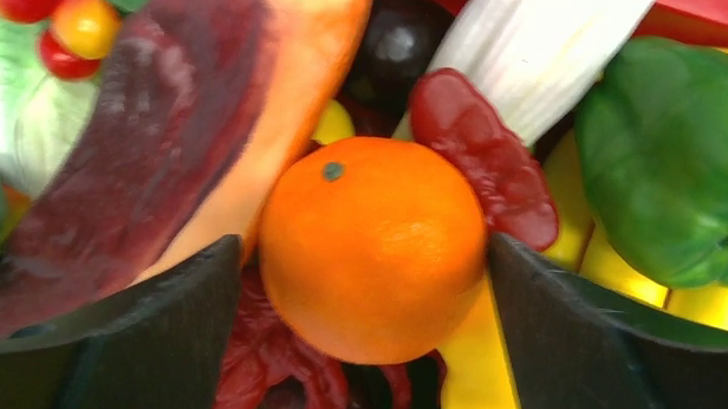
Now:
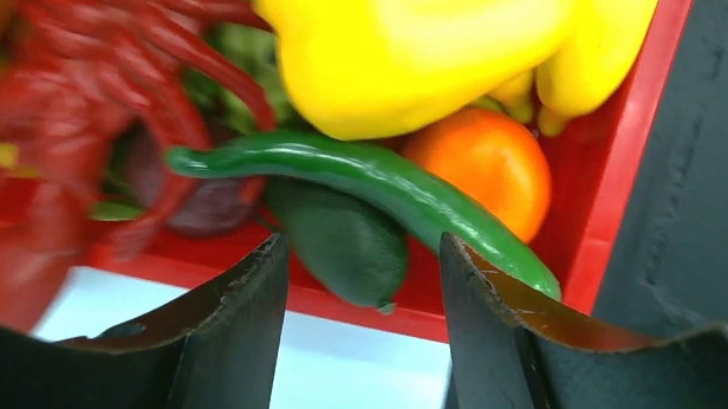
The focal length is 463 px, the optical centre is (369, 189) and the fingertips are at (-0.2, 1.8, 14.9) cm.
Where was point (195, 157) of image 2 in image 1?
out of view
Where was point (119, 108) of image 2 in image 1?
[281, 369]
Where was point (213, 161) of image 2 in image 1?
out of view
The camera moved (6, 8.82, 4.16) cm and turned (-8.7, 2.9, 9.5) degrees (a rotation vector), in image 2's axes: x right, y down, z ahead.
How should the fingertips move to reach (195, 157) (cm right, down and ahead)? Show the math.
In image 1: out of view, so can't triangulate
Depth by eye ≈ 15.3 cm
Right of the camera = (x − centre x) × depth ÷ focal length = (195 − 369) × 15.3 ÷ 463 = -5.7 cm
Down from the camera = (y − centre y) × depth ÷ focal length = (157 − 189) × 15.3 ÷ 463 = -1.1 cm
Offset = (right, down, depth) − fingertips = (-5.7, -1.1, 15.3) − (-0.2, 1.8, 14.9) = (-5.5, -2.9, 0.4) cm
Between the fingers? no
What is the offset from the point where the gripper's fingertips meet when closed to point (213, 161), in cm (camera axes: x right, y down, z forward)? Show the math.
In image 1: out of view, so can't triangulate
Depth by eye ≈ 15.4 cm
Right of the camera = (x − centre x) × depth ÷ focal length = (213 − 369) × 15.4 ÷ 463 = -5.2 cm
Down from the camera = (y − centre y) × depth ÷ focal length = (161 − 189) × 15.4 ÷ 463 = -0.9 cm
Offset = (right, down, depth) − fingertips = (-5.2, -0.9, 15.4) − (-0.2, 1.8, 14.9) = (-5.0, -2.7, 0.5) cm
Between the fingers? no
